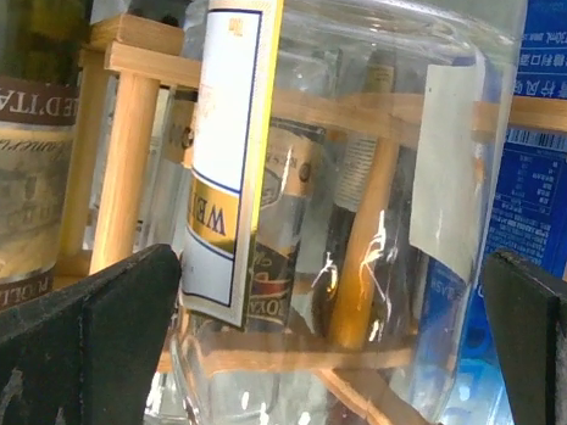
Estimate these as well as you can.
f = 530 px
<question>How far from the spot at pixel column 461, row 261 is the spot at pixel column 96, row 376? Use centimetres. No need to be exact. Leave out the unit.</question>
<answer>9</answer>
<question>How far from the spot at pixel column 11, row 22 is the spot at pixel column 350, row 391? Use centimetres. No need to be exact. Leave out the unit.</question>
<answer>16</answer>
<question>How far from the spot at pixel column 510, row 369 is the spot at pixel column 423, row 363? Use centimetres. No need to be exact. Leave out the unit.</question>
<answer>3</answer>
<question>Work out how far the spot at pixel column 96, row 376 is from the camera's viewpoint. Use centimetres. No need to be exact. Leave out the unit.</question>
<answer>11</answer>
<question>Is it the case that the spot at pixel column 11, row 22 is closer to the camera than the spot at pixel column 423, row 363? (Y/N)</question>
<answer>N</answer>
